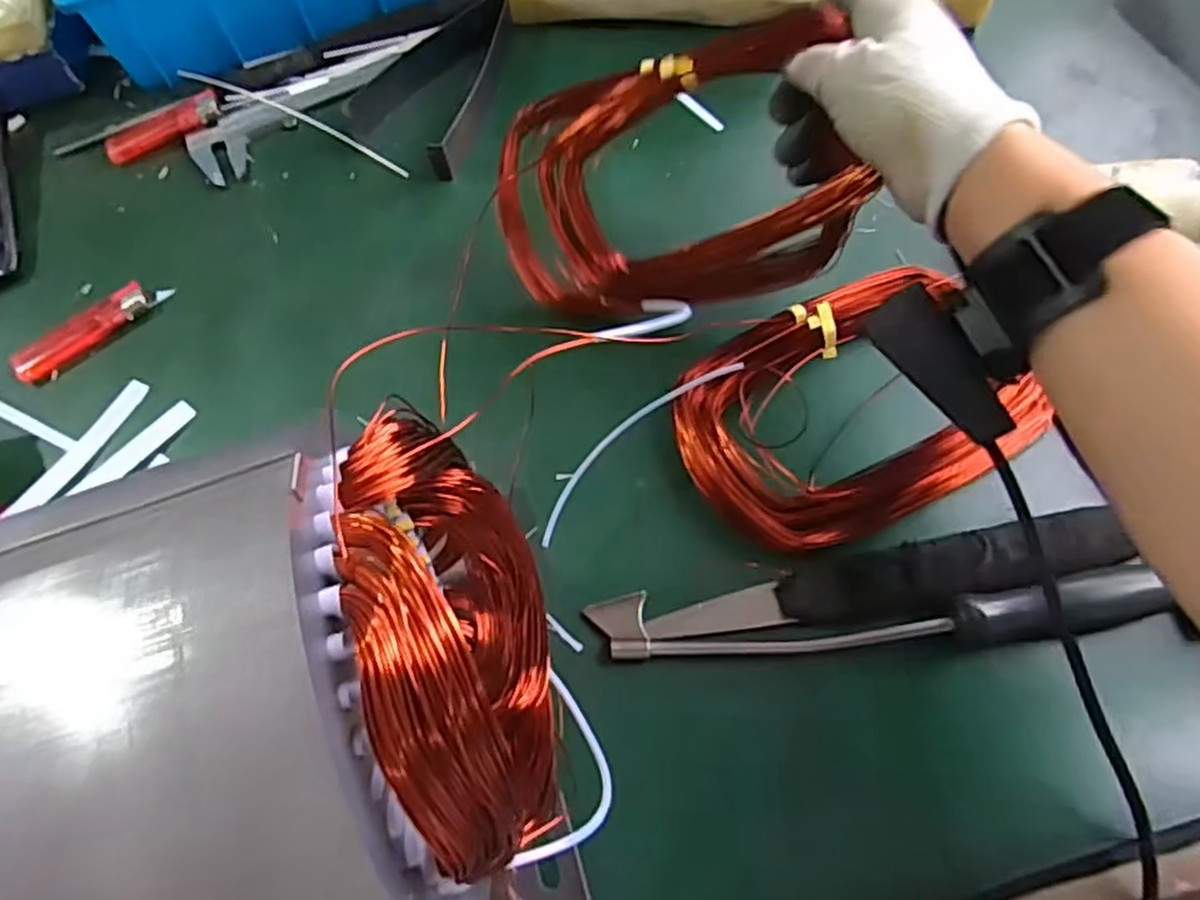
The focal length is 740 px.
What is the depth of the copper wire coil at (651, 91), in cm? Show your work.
Opposite edges: (524, 285), (873, 170)
Physical size ≈ 18.7 cm
Size in the image = √((873 − 524)² + (285 − 170)²) = 367 px
Distance from the camera = focal length × physical size / size in the image = 740 × 18.7 / 367 = 37.7 cm
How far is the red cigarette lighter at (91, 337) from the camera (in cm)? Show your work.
Opposite edges: (21, 383), (170, 288)
Physical size ≈ 10.7 cm
Size in the image = √((170 − 21)² + (383 − 288)²) = 177 px
Distance from the camera = focal length × physical size / size in the image = 740 × 10.7 / 177 = 44.7 cm
